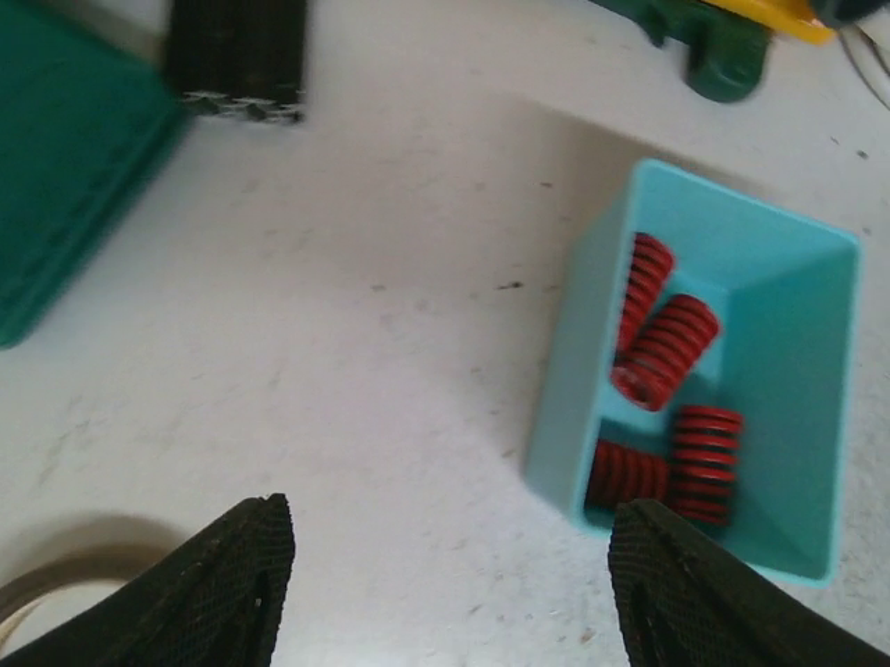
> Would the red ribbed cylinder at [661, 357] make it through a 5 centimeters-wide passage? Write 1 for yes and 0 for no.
1
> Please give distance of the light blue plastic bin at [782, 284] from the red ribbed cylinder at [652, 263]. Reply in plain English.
My estimate is 6.6 centimeters.
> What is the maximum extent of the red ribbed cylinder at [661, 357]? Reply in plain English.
It measures roughly 5.7 centimeters.
